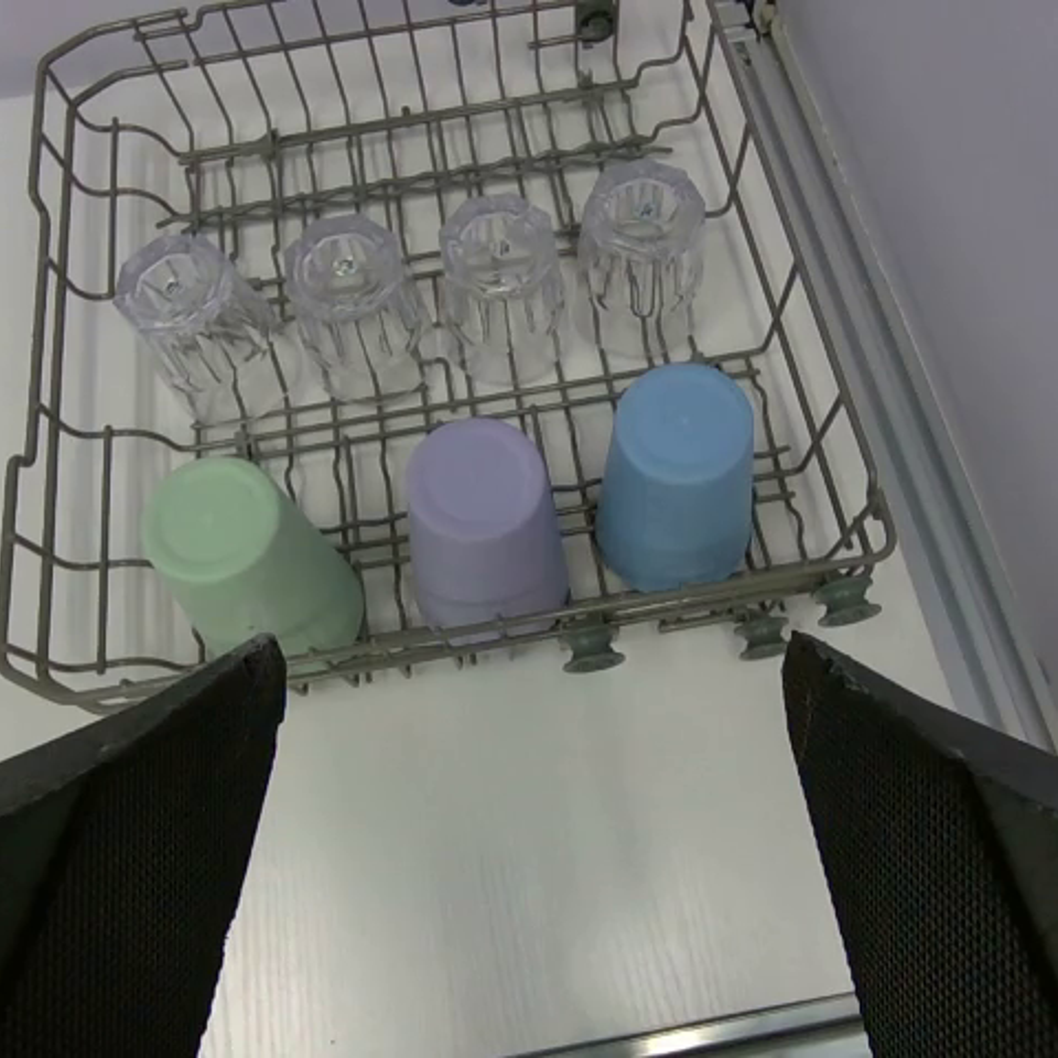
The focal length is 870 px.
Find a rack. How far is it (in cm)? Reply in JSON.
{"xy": [241, 122], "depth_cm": 63.2}
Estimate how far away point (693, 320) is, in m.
0.543
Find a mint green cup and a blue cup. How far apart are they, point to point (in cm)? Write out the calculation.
Mint green cup: at (230, 545), depth ≈ 35.8 cm
Blue cup: at (677, 490), depth ≈ 36.9 cm
Difference across the image ≈ 18.9 cm
Depth difference = 36.9 - 35.8 = 1.1 cm
Total distance = sqrt(difference across the image^2 + depth difference^2) = sqrt(18.9^2 + 1.1^2) = 18.9 cm
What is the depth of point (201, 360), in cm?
49.2
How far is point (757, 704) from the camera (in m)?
0.468
